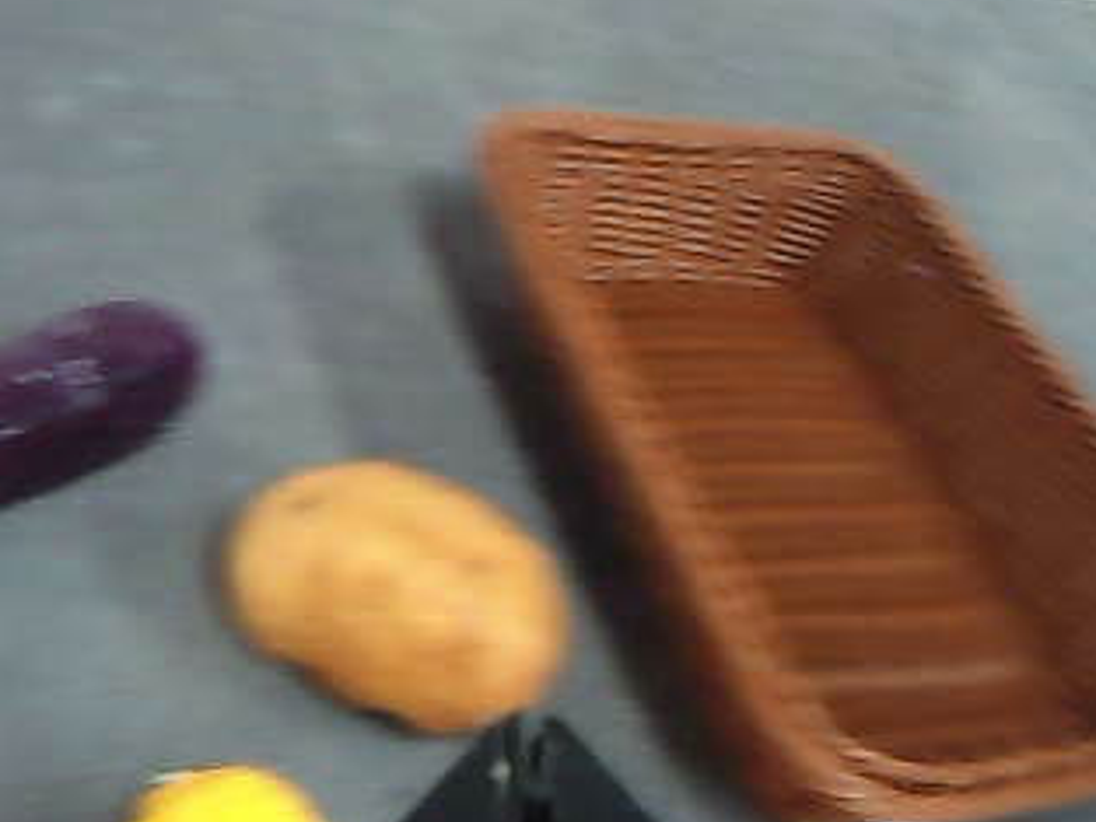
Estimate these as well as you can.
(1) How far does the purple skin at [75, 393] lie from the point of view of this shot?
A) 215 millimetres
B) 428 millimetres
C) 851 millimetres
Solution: B
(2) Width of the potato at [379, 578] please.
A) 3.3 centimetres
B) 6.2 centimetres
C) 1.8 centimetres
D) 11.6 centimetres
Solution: B
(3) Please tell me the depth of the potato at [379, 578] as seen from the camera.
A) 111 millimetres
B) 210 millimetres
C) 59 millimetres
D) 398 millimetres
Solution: D
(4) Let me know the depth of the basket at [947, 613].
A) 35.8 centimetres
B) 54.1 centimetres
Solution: B
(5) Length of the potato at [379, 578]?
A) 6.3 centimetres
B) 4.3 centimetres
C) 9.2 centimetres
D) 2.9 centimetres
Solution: C
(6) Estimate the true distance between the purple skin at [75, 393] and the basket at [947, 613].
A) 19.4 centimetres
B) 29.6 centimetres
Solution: B
